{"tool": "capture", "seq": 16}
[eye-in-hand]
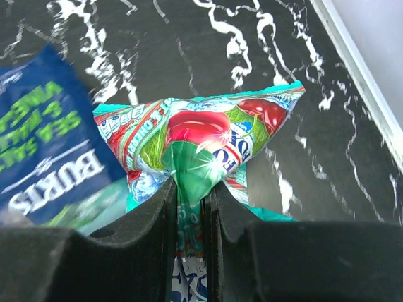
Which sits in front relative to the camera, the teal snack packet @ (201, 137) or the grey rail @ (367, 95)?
The teal snack packet
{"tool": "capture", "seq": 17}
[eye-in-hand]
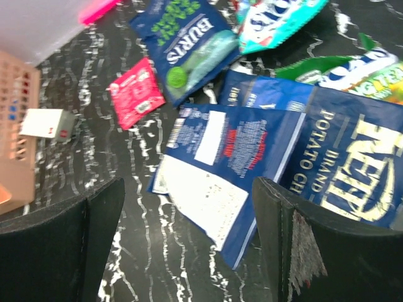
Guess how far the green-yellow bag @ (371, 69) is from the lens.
21.1 cm
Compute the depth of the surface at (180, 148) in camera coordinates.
30.2 cm
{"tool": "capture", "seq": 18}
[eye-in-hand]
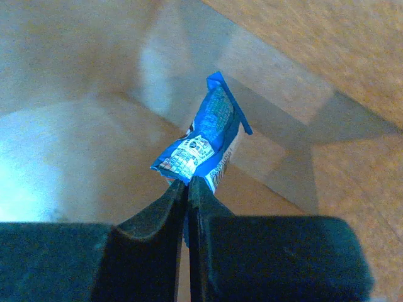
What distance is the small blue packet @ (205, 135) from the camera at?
15.6 cm
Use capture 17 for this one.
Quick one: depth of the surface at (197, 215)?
26.8 cm
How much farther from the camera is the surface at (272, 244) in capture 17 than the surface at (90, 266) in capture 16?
7.8 cm
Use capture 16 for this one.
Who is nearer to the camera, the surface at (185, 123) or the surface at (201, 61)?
The surface at (185, 123)
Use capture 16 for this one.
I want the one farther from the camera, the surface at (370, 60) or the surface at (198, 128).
The surface at (370, 60)
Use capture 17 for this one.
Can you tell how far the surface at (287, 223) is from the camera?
9.7 cm
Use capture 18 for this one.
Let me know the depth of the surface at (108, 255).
3.6 cm
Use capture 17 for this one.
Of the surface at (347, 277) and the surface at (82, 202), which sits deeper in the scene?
The surface at (82, 202)
